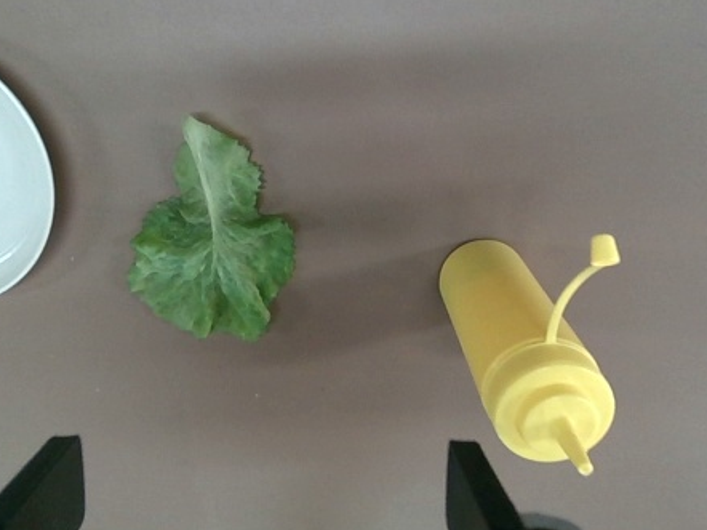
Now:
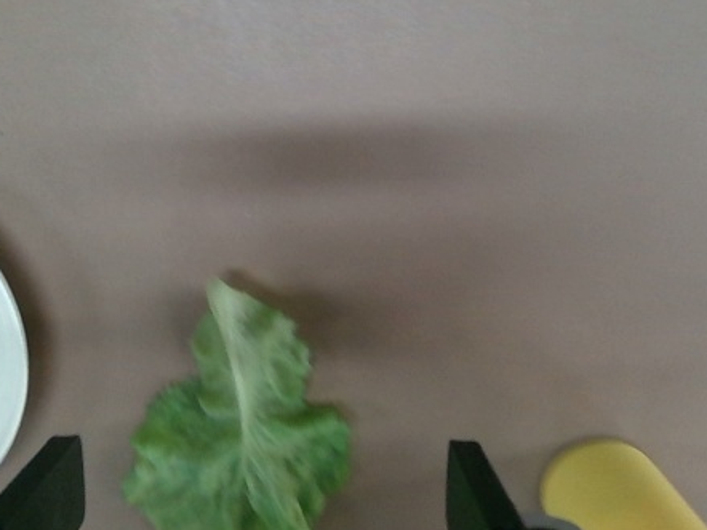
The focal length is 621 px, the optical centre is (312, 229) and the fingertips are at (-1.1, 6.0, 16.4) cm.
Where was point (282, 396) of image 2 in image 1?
[240, 205]
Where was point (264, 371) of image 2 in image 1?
[226, 186]
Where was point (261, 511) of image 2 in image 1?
[229, 294]
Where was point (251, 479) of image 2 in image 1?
[221, 270]
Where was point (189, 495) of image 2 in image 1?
[177, 283]
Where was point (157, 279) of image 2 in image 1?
[145, 121]
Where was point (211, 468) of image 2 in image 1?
[192, 261]
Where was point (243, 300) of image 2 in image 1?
[208, 130]
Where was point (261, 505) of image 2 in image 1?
[229, 289]
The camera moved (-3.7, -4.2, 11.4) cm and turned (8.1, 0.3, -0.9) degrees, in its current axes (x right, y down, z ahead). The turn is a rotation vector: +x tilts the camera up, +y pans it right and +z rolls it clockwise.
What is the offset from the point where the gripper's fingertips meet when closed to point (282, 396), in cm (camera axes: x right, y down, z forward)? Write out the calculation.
Same point in image 1: (240, 205)
Lens distortion: small
Without the rotation = (240, 205) rotated by (-8.1, -0.3, 0.9) degrees = (236, 292)
Parallax in y = 292 − 396 = -104 px
Pixels from centre = 292 − 229 = 63 px
Depth = (focal length × move down − pixels from centre × move ahead) ÷ parallax = (621 × (-4.2) − 63 × 11.4) ÷ (-104) = (-2608.2 − 718.2) ÷ (-104) = -3326.4 ÷ (-104) = 32.0 cm
Right of the camera = (x − centre x) × depth ÷ focal length = (282 − 312) × 32.0 ÷ 621 = -1.5 cm
Down from the camera = (y − centre y) × depth ÷ focal length = (396 − 229) × 32.0 ÷ 621 = 8.6 cm
From the fingertips = (right, down, depth) − fingertips = (-1.5, 8.6, 32.0) − (-1.1, 6.0, 16.4) = (-0.4, 2.6, 15.6) cm
Between the fingers? no
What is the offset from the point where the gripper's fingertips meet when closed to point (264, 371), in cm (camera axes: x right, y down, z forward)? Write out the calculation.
Same point in image 1: (226, 186)
Lens distortion: small
Without the rotation = (226, 186) rotated by (-8.1, -0.3, 0.9) degrees = (223, 273)
Parallax in y = 273 − 371 = -98 px
Pixels from centre = 273 − 229 = 44 px
Depth = (focal length × move down − pixels from centre × move ahead) ÷ parallax = (621 × (-4.2) − 44 × 11.4) ÷ (-98) = (-2608.2 − 501.6) ÷ (-98) = -3109.8 ÷ (-98) = 31.7 cm
Right of the camera = (x − centre x) × depth ÷ focal length = (264 − 312) × 31.7 ÷ 621 = -2.5 cm
Down from the camera = (y − centre y) × depth ÷ focal length = (371 − 229) × 31.7 ÷ 621 = 7.2 cm
From the fingertips = (right, down, depth) − fingertips = (-2.5, 7.2, 31.7) − (-1.1, 6.0, 16.4) = (-1.4, 1.2, 15.3) cm
Between the fingers? no
